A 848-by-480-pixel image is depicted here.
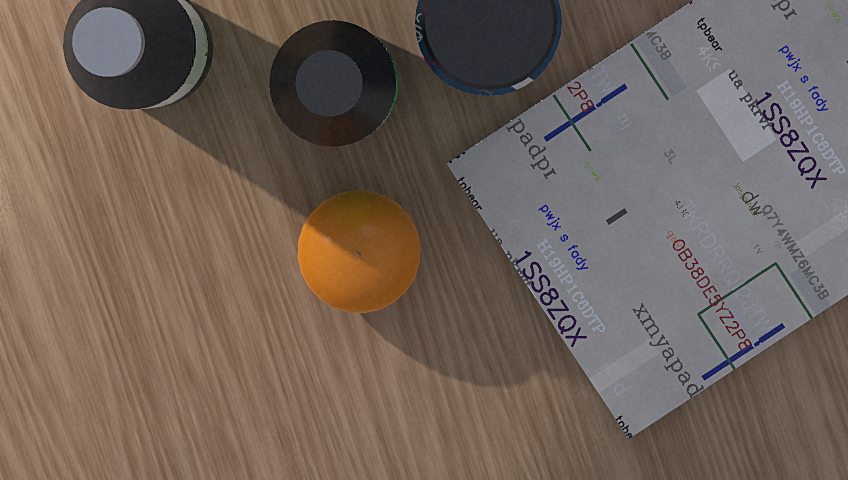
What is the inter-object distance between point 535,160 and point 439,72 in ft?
0.40

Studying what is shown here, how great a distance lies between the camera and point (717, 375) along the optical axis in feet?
5.16

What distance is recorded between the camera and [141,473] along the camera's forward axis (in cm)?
158.5

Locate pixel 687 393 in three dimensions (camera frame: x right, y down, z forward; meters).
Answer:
(0.134, 0.078, 1.572)

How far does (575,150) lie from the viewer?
1.57 meters

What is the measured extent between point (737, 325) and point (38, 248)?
35.7 cm

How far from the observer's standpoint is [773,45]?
1.56 meters

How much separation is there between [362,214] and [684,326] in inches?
6.98

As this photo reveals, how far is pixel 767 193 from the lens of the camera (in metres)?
1.57

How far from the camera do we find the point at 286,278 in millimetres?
1579

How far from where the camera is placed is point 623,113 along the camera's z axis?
1.56 meters

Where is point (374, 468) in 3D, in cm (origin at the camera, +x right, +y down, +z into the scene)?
(-2.5, 11.7, 158.4)

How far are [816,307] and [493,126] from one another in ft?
0.61

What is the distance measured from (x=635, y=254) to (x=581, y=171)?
1.98 inches

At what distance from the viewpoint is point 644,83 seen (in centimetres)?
156.4

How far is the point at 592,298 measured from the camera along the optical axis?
5.150ft

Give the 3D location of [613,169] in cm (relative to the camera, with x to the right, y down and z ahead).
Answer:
(9.6, -3.6, 156.6)

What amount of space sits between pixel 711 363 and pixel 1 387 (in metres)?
0.36
